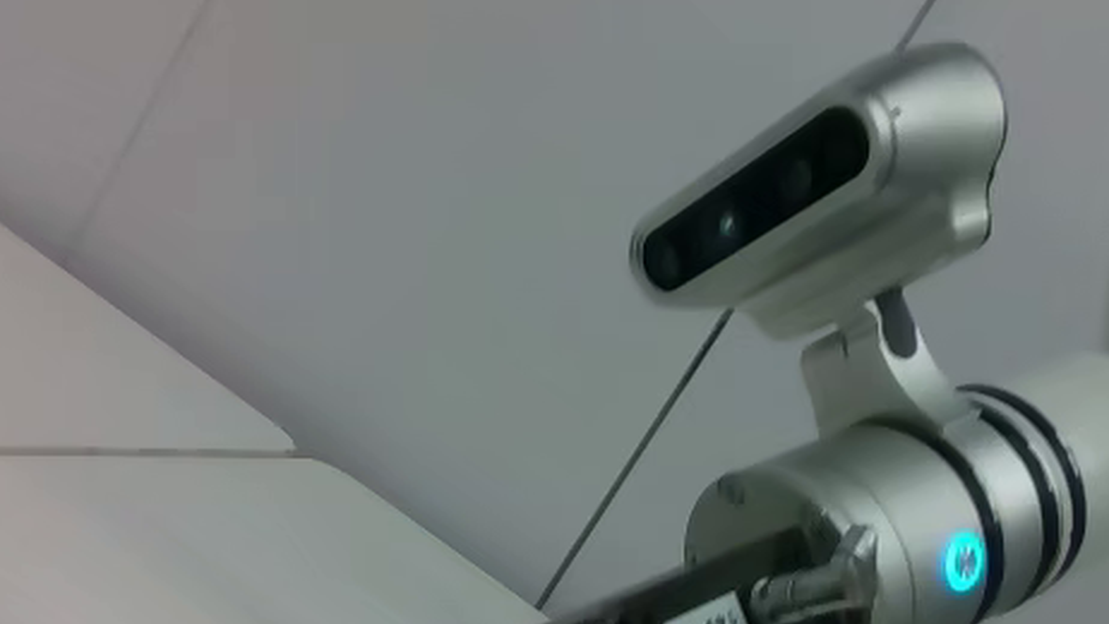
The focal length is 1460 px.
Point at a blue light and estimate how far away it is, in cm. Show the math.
Location: (968, 550)
Opposite edges: (963, 531), (963, 591)
Apparent size = 591 - 531 = 60 px
True size ~ 1.5 cm
Depth = focal length * true size / apparent size = 1460 * 1.5 / 60 = 36.5 cm
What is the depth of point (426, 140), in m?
0.897
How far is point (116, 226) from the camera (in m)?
0.951
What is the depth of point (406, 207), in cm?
90.2
